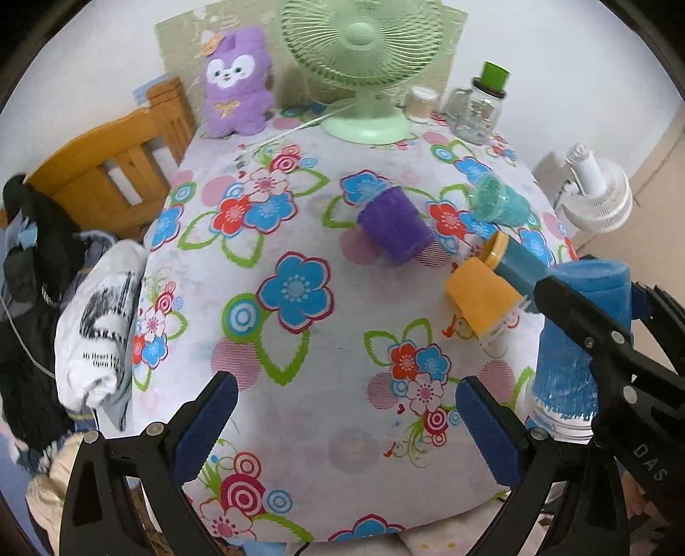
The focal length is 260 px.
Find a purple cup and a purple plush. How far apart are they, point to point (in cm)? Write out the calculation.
Purple cup: at (391, 219), depth ≈ 26.5 cm
Purple plush: at (239, 101), depth ≈ 33.5 cm
Gap across the image ≈ 34.9 cm
Depth gap = 33.5 - 26.5 = 7.0 cm
Straight-line distance = sqrt(gap across the image^2 + depth gap^2) = sqrt(34.9^2 + 7.0^2) = 35.6 cm
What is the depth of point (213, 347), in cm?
26.0
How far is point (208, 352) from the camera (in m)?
0.26
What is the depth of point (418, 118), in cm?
44.5
